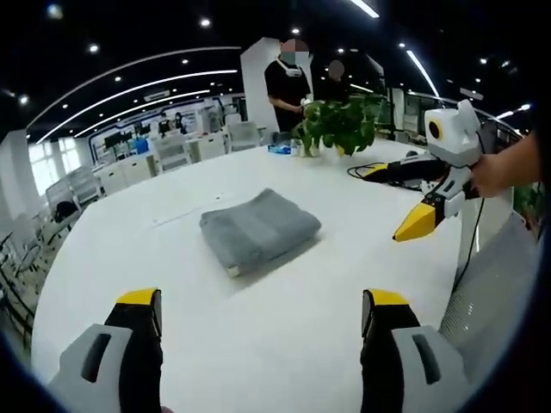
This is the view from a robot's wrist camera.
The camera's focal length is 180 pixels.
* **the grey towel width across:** 185 mm
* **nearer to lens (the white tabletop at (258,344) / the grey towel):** the white tabletop
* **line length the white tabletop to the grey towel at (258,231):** 185 mm
